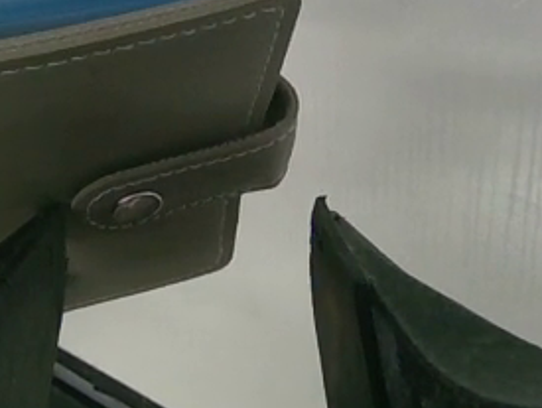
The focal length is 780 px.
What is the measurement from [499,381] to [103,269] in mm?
110

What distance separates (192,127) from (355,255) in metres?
0.035

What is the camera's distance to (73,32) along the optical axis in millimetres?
102

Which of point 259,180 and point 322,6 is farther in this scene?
point 322,6

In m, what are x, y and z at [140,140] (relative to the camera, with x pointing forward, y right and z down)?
(0.127, -0.022, -0.011)

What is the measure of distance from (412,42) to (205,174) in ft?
0.527

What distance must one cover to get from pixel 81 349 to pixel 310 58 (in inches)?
10.17

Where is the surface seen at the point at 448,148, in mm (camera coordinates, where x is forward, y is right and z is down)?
(282, 63, -20)

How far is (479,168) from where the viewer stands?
277 millimetres

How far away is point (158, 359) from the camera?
429 millimetres

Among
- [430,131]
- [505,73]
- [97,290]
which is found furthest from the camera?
[430,131]

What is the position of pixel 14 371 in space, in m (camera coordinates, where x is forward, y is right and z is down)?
(0.110, -0.036, 0.023)

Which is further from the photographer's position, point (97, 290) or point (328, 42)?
point (328, 42)

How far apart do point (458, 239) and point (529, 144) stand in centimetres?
4.6

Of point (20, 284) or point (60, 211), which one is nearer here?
point (20, 284)

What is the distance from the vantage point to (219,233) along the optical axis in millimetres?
176

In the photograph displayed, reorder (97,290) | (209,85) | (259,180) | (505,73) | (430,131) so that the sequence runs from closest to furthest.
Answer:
(209,85) < (259,180) < (97,290) < (505,73) < (430,131)

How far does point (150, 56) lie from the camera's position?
108mm

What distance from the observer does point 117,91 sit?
11.3cm

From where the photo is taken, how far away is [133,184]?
0.441 feet

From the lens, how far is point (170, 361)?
16.61 inches

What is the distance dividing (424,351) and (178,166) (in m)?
0.067

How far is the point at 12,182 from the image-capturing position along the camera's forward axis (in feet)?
0.406
